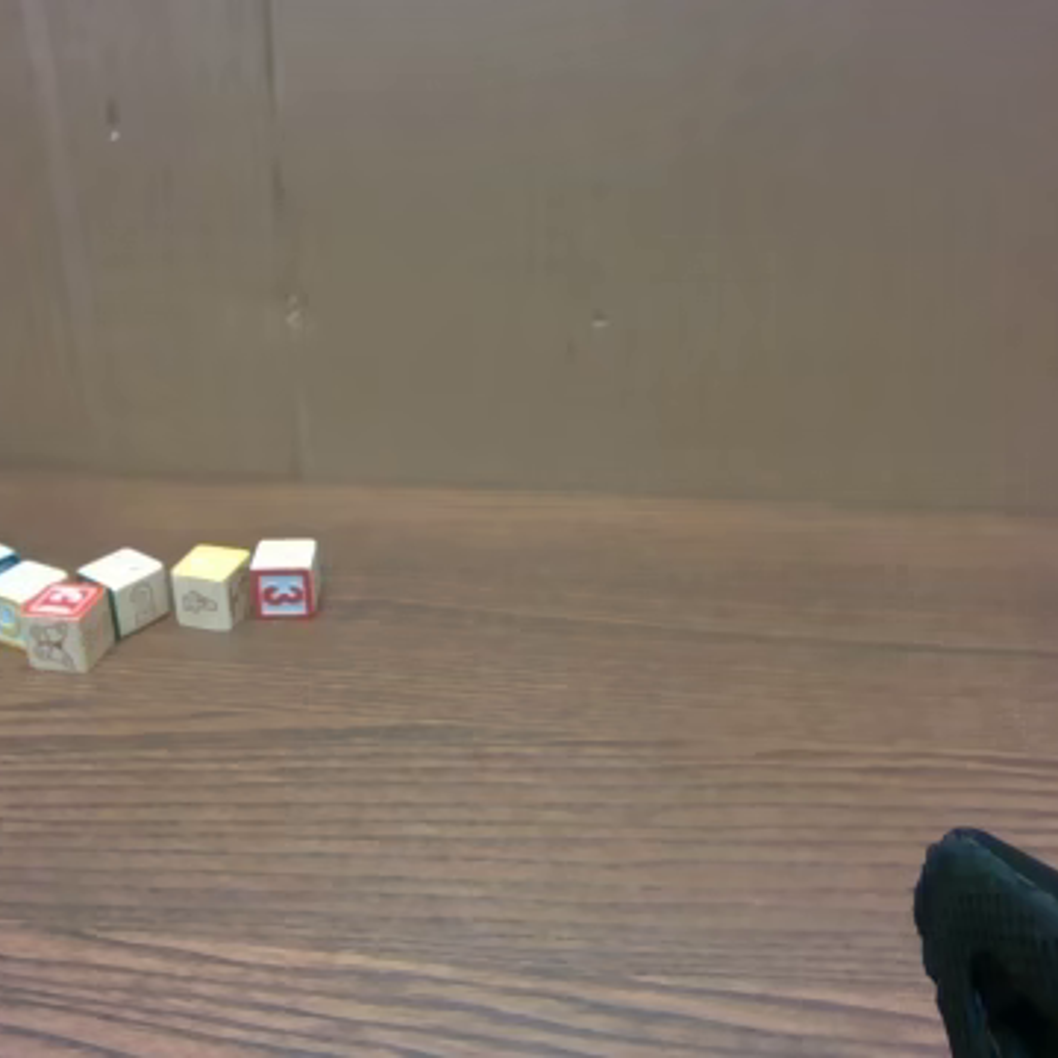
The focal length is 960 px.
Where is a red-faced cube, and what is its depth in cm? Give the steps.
Location: (66, 615)
Opposite edges: (67, 583), (67, 671)
Span in the image = 671 - 583 = 88 px
Real span ≈ 4.1 cm
Depth = focal length * real span / span in the image = 960 * 4.1 / 88 = 44.7 cm
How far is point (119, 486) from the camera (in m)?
0.641
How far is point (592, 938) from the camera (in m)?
0.306
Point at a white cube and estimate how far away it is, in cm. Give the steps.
Location: (130, 574)
Opposite edges: (113, 552), (148, 623)
Span in the image = sqrt((148 - 113)^2 + (623 - 552)^2) = 79 px
Real span ≈ 4.0 cm
Depth = focal length * real span / span in the image = 960 * 4.0 / 79 = 48.6 cm
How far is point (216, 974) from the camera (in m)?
0.294
